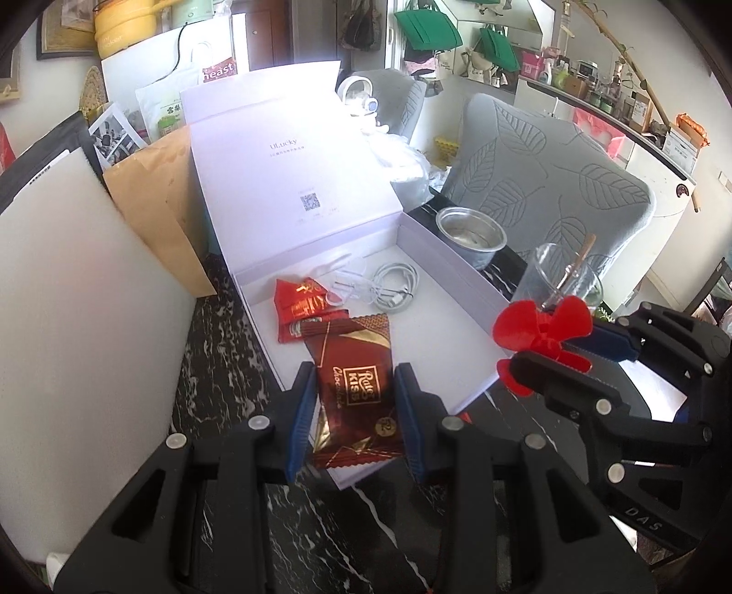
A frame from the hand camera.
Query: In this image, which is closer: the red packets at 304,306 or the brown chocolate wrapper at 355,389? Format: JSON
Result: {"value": "brown chocolate wrapper"}
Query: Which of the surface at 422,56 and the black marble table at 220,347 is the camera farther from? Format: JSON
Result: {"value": "surface at 422,56"}
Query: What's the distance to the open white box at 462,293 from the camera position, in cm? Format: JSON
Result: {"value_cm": 31.0}
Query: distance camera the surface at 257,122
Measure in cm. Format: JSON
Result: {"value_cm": 30.3}
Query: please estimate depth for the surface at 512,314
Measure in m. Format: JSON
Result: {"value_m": 0.109}
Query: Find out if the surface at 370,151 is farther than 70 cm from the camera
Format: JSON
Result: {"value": false}
